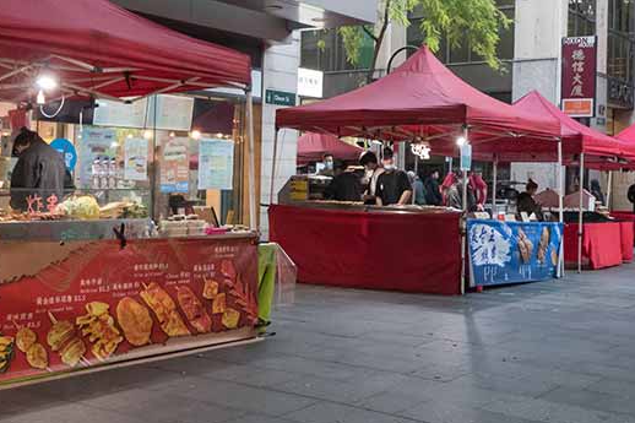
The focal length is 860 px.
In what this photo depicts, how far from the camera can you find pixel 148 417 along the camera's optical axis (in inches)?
224

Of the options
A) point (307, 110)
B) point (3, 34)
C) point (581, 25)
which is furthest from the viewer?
point (581, 25)

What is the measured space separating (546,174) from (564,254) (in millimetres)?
12705

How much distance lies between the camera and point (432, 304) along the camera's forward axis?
36.3ft

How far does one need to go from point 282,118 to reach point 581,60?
17073mm

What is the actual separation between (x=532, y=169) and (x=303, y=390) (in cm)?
2397

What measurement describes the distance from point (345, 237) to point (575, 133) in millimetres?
5081

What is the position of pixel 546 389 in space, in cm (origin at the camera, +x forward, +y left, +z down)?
(654, -175, 135)

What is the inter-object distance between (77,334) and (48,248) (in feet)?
2.37

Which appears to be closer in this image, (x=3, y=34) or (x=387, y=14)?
(x=3, y=34)

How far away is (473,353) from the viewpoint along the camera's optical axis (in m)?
7.86

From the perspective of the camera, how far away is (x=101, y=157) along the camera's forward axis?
14.6m

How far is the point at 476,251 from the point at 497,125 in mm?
1834

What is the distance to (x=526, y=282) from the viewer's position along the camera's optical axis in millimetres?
13726

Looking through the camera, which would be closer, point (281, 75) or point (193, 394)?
point (193, 394)

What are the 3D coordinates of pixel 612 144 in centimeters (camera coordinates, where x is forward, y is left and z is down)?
(1642, -576, -131)

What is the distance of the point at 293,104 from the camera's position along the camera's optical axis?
1737 cm

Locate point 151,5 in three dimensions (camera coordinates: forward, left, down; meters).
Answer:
(13.63, 2.61, -3.26)

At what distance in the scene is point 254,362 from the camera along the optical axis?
7.43m

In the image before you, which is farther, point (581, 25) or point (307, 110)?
point (581, 25)

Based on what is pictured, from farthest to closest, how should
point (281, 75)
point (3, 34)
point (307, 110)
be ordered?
point (281, 75), point (307, 110), point (3, 34)

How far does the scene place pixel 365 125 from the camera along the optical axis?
1256cm

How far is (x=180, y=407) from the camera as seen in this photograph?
5.95 meters
